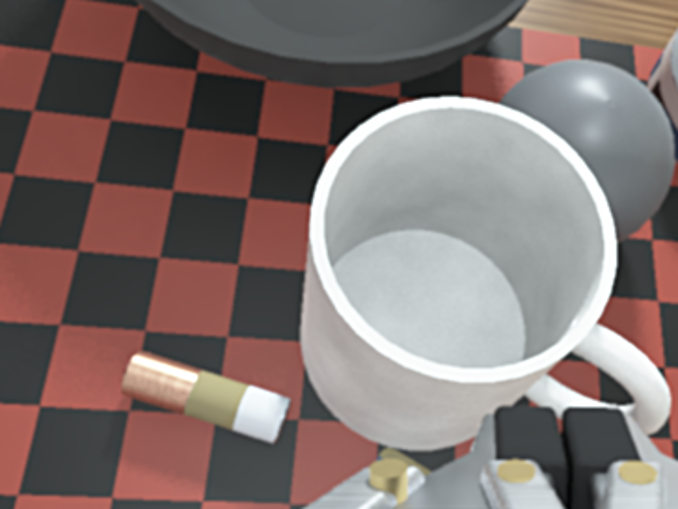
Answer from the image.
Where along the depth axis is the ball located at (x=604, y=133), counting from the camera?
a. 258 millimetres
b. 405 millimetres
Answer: a
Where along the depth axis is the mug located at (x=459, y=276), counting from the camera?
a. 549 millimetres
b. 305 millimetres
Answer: b
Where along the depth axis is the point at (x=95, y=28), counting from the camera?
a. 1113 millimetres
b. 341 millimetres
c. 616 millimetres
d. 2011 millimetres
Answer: b
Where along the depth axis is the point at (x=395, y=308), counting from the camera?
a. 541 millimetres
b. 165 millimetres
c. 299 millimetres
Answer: c
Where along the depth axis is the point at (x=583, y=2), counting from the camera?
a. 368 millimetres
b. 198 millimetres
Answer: a
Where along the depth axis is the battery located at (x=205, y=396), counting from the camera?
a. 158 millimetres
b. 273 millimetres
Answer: b
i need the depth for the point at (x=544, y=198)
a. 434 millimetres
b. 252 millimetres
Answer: b
